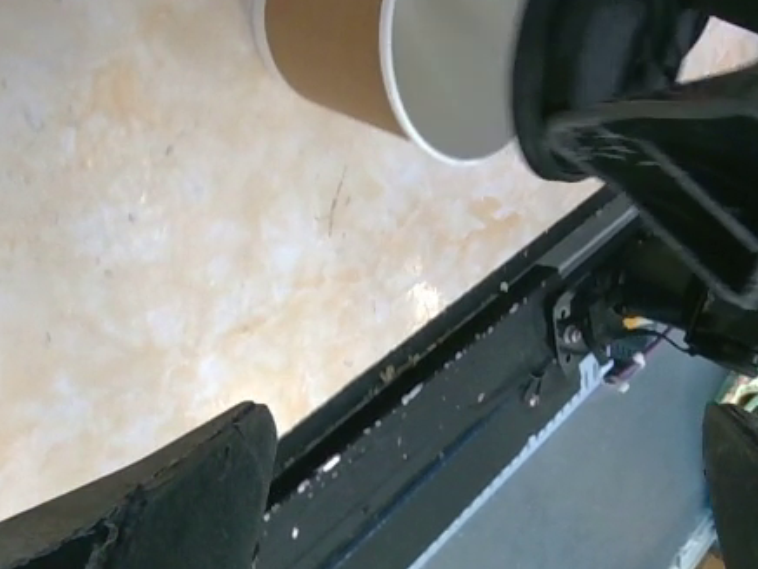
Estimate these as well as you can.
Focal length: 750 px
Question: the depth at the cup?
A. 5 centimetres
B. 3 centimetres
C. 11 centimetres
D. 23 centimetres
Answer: D

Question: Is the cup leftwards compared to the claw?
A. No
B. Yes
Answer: B

